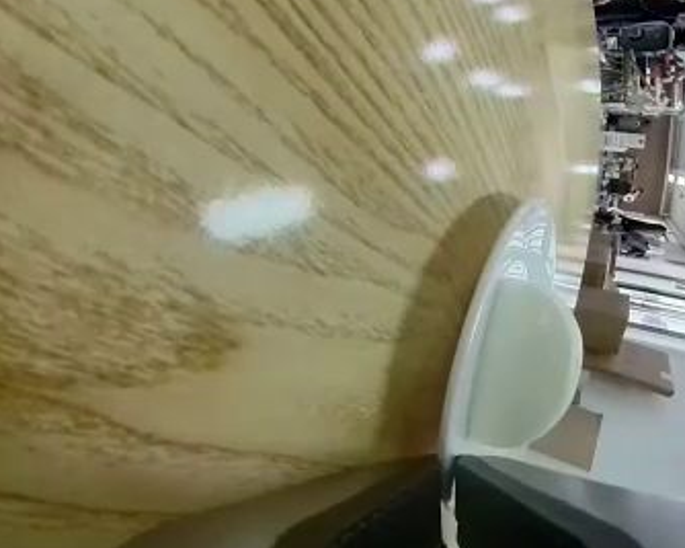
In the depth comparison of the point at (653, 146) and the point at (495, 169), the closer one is the point at (495, 169).
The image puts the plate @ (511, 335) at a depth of 11 cm.
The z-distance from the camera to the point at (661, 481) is 106 cm.
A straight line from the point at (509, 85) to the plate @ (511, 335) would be 11 cm long.
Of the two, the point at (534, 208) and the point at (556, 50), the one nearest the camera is the point at (534, 208).
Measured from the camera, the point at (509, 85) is 11 cm away.
